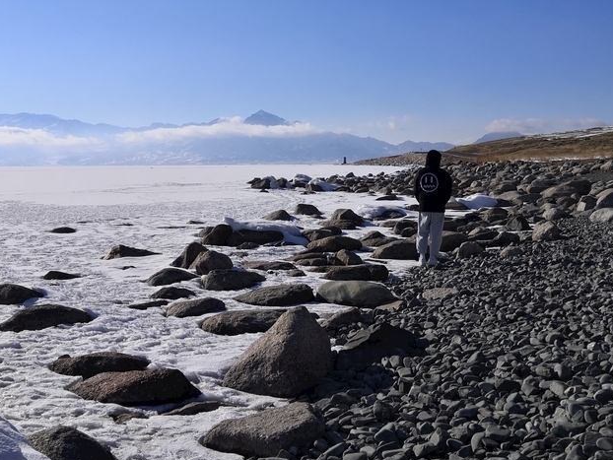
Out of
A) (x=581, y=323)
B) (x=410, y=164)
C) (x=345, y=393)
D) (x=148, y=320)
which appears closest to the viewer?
(x=345, y=393)

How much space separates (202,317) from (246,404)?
309 centimetres

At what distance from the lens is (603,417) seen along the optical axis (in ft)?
14.8

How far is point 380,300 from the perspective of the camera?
371 inches

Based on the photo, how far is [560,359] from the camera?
5.85 m

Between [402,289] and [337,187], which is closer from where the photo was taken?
[402,289]

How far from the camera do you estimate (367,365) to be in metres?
6.55

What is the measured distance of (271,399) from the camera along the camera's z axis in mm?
6030

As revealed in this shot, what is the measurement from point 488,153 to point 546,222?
5182cm

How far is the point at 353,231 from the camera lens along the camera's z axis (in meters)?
17.7

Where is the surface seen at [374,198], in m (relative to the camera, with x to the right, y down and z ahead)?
(3.24, -1.55, 28.61)

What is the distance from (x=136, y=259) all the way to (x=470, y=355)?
8.89m

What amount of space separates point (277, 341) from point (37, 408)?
2359 millimetres

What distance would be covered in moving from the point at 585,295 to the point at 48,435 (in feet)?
22.1

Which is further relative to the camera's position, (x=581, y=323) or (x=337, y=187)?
(x=337, y=187)

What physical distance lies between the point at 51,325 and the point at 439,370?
524 cm

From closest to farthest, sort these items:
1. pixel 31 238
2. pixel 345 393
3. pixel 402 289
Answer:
pixel 345 393 → pixel 402 289 → pixel 31 238

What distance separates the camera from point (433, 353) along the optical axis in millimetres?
6742

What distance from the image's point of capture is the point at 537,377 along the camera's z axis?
5.54 metres

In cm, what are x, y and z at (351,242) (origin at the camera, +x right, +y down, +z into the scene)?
(110, 29, 1474)

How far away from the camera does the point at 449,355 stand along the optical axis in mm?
6478

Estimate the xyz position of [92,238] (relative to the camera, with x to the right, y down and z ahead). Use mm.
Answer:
(-5856, 224, 16182)
